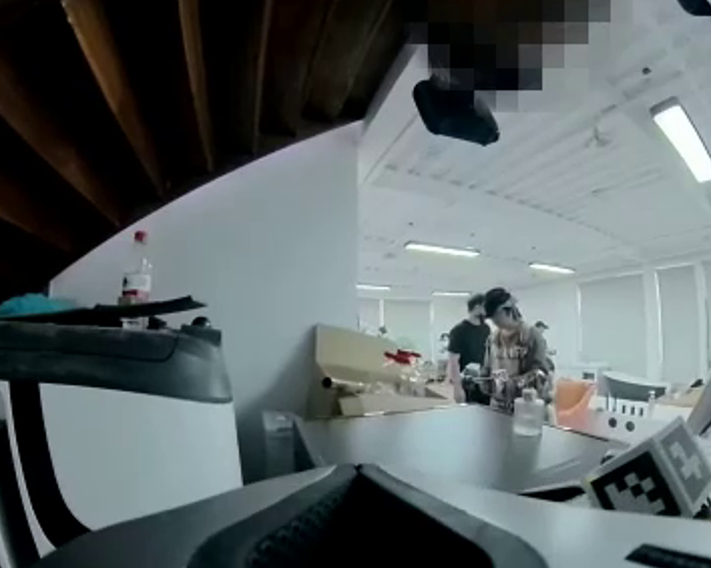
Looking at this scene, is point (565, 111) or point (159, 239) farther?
point (565, 111)

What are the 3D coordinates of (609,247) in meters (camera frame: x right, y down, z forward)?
(4.029, -0.667, 4.014)

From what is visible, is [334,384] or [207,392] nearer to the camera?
[207,392]

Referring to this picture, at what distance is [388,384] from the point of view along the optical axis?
47.99 inches

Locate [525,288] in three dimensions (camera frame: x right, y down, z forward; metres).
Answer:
(3.609, 0.031, 5.968)

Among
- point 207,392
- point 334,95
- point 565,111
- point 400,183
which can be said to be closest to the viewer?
point 207,392

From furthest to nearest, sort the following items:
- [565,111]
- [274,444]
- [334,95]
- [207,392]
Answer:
1. [565,111]
2. [334,95]
3. [274,444]
4. [207,392]

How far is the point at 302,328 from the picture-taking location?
1.689 meters

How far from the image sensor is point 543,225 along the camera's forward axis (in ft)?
11.798

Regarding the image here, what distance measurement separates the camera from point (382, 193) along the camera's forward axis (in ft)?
10.002

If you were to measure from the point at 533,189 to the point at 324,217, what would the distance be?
7.760 feet

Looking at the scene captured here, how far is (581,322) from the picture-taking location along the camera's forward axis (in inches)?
193.25

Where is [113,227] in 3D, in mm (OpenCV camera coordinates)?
(-1224, -313, 1304)

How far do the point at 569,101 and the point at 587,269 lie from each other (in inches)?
171.73

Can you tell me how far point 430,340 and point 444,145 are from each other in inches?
182.08

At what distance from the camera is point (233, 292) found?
5.130 feet

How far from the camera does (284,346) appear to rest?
1631 mm

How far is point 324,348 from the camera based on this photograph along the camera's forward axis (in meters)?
1.616

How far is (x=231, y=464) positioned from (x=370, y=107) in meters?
2.003

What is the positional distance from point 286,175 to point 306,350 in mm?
1033

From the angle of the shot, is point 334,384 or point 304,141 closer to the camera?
point 334,384

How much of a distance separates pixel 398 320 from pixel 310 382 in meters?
4.651

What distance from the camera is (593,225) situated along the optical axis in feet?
11.352
